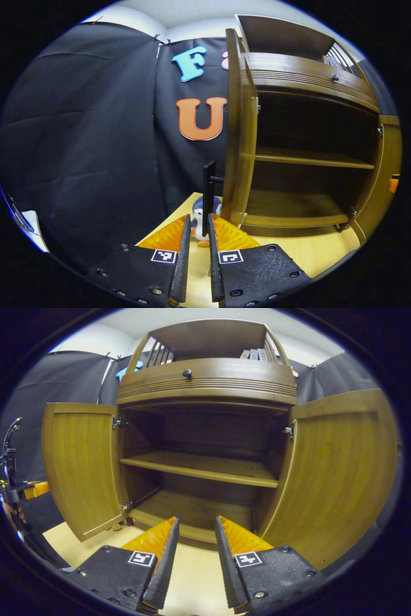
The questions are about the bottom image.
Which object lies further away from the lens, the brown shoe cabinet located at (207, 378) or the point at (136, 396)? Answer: the point at (136, 396)
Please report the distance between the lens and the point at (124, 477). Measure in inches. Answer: around 18.4 in
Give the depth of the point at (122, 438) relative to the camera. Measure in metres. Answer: around 0.418 m
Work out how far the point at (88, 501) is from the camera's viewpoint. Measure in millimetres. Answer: around 307 mm
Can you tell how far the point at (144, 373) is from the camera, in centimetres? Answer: around 30.3 cm
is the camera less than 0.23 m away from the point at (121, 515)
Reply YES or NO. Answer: NO
